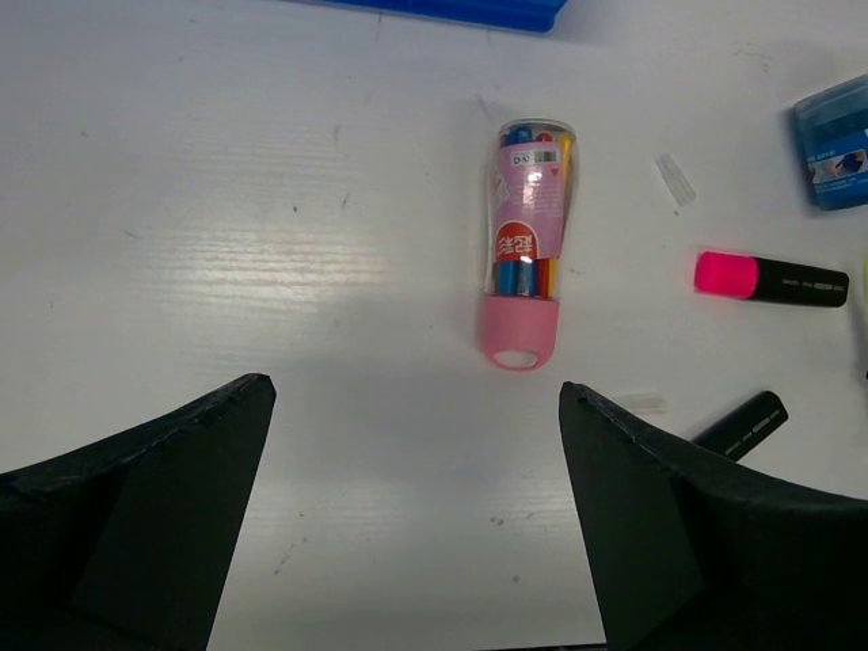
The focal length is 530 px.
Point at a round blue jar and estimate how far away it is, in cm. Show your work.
Location: (833, 115)
Edge pixels: (830, 90), (830, 209)
Size in the image = 209 - 90 = 119 px
True size ≈ 6.9 cm
Distance = focal length · true size / size in the image = 530 · 6.9 / 119 = 30.7 cm
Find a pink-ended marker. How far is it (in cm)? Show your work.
Location: (724, 274)
Edge pixels: (768, 302), (774, 260)
Size in the image = √((774 - 768)² + (302 - 260)²) = 42 px
True size ≈ 2.6 cm
Distance = focal length · true size / size in the image = 530 · 2.6 / 42 = 32.8 cm
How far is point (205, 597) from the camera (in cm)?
11.0
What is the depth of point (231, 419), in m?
0.12
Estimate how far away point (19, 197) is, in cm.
27.8
